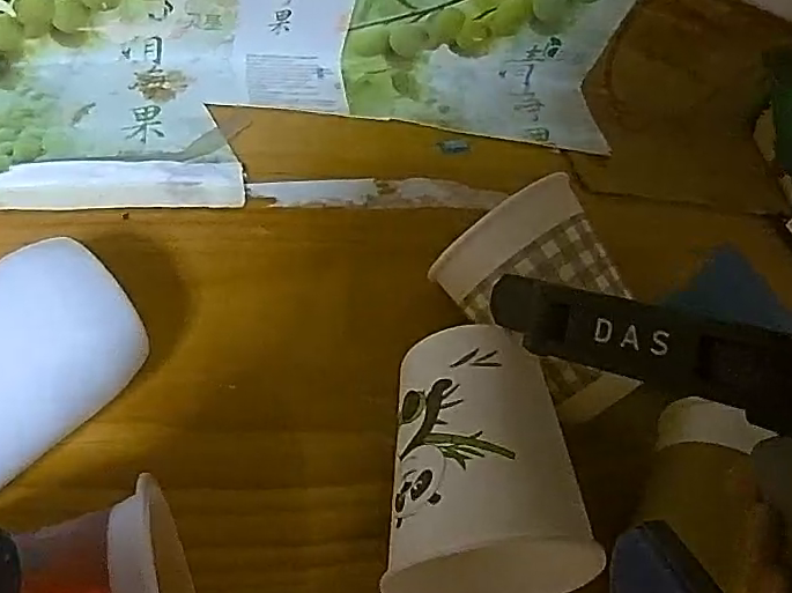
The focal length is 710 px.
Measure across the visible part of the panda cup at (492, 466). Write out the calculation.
Real size: about 5.8 cm
Opposite edges: (392, 500), (564, 442)
Size in the image = sqrt((564 - 392)^2 + (500 - 442)^2) = 182 px
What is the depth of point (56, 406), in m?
0.211
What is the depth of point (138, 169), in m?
0.305
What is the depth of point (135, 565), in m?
0.152
